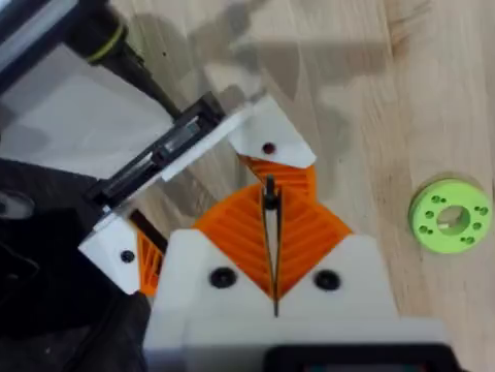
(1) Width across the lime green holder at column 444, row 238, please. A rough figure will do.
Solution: about 87 millimeters
